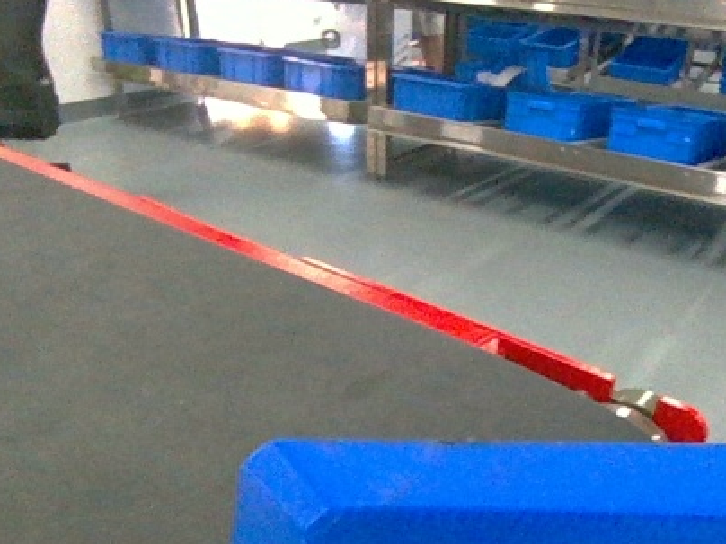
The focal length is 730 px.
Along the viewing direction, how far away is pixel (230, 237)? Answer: 30.2 inches
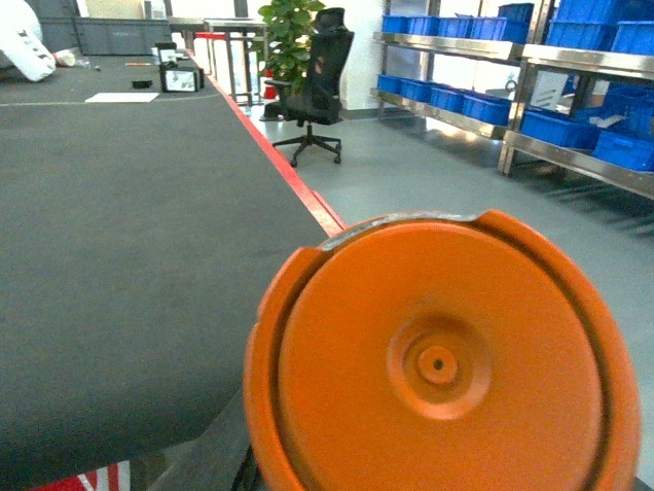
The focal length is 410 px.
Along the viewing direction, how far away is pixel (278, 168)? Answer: 35.2 inches
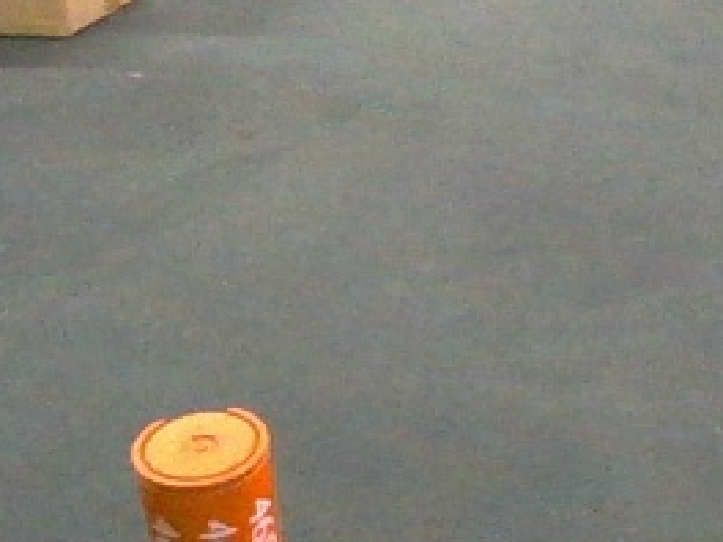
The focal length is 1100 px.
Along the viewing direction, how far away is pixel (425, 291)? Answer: 26.4 inches
